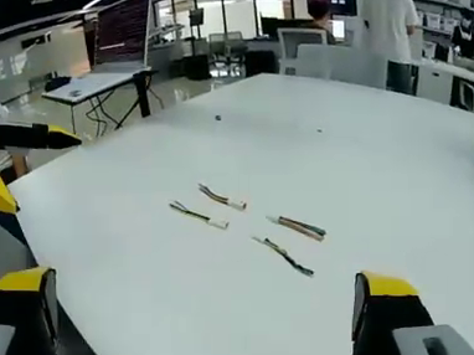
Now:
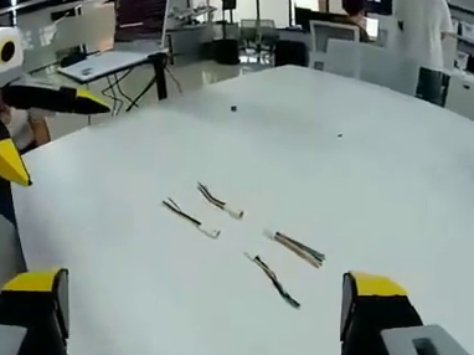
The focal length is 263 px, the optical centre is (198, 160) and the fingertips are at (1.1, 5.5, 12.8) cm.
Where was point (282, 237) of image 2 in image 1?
[286, 220]
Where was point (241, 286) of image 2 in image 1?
[252, 264]
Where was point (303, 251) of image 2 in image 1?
[306, 229]
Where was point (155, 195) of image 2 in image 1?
[160, 200]
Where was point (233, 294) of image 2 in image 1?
[251, 273]
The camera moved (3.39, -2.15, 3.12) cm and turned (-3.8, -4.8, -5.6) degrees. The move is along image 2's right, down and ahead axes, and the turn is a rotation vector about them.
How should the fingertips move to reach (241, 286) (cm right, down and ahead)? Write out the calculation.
In image 1: (252, 264)
Lens distortion: large, but it mostly cancels out here
With the camera's turn undone = (252, 264) rotated by (3.8, 4.8, 5.6) degrees = (264, 252)
Parallax in y = 252 - 286 = -34 px
Pixels from centre = 252 - 160 = 92 px
Depth = (focal length * move down - pixels from centre * move ahead) / parallax = (263 * (-2.15) - 92 * 3.12) / (-34) = (-565.45 - 287.04) / (-34) = -852.49 / (-34) = 25.1 cm
Right of the camera ≈ 4.5 cm
Down from the camera ≈ 13.2 cm
From the fingertips = (right, down, depth) - fingertips = (4.5, 13.2, 25.1) - (1.1, 5.5, 12.8) = (3.4, 7.7, 12.3) cm
Between the fingers? no
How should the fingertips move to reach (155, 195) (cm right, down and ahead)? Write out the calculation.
In image 1: (160, 200)
Lens distortion: small
With the camera's turn undone = (160, 200) rotated by (3.8, 4.8, 5.6) degrees = (180, 179)
Parallax in x = 180 - 155 = 25 px
Pixels from centre = 180 - 198 = -18 px
Depth = (focal length * move right - pixels from centre * move ahead) / parallax = (263 * 3.39 - (-18) * 3.12) / 25 = (891.57 - (-56.16)) / 25 = 947.73 / 25 = 37.9 cm
Right of the camera ≈ -6.3 cm
Down from the camera ≈ 5.2 cm
From the fingertips = (right, down, depth) - fingertips = (-6.3, 5.2, 37.9) - (1.1, 5.5, 12.8) = (-7.4, -0.3, 25.1) cm
Between the fingers? no
